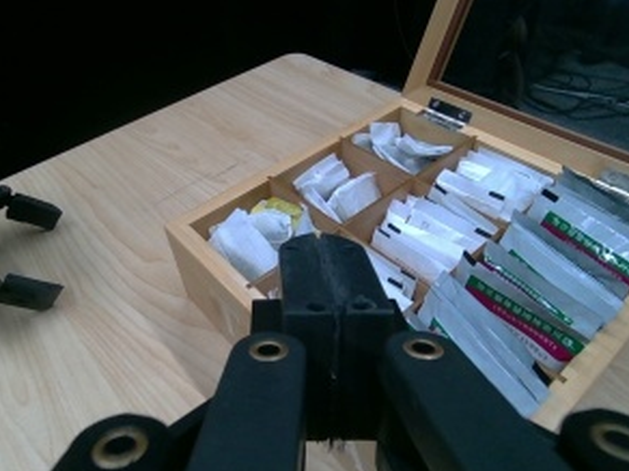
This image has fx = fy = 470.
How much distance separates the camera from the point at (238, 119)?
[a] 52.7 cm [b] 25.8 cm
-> a
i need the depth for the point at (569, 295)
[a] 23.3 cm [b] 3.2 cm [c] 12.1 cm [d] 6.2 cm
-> a
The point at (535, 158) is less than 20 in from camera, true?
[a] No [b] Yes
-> b
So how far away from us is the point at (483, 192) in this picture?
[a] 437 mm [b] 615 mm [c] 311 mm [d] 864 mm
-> c
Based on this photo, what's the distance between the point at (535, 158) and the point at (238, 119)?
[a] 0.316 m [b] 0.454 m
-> a
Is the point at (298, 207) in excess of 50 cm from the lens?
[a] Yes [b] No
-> b
